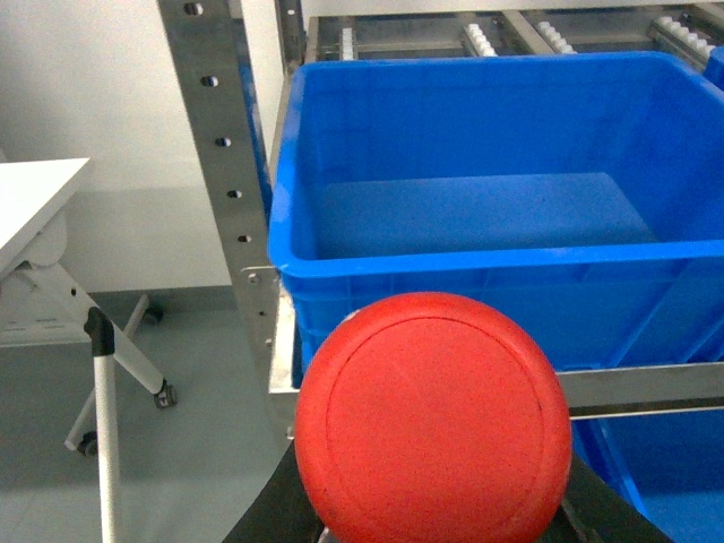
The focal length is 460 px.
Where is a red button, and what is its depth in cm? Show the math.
Pixel: (432, 419)
Opposite edges: (295, 417), (569, 417)
Apparent span = 569 − 295 = 274 px
Physical span ≈ 3.8 cm
Depth = focal length × physical span ÷ apparent span = 460 × 3.8 ÷ 274 = 6.4 cm
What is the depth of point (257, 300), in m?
0.497
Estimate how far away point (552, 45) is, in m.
0.924
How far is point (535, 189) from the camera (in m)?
0.588
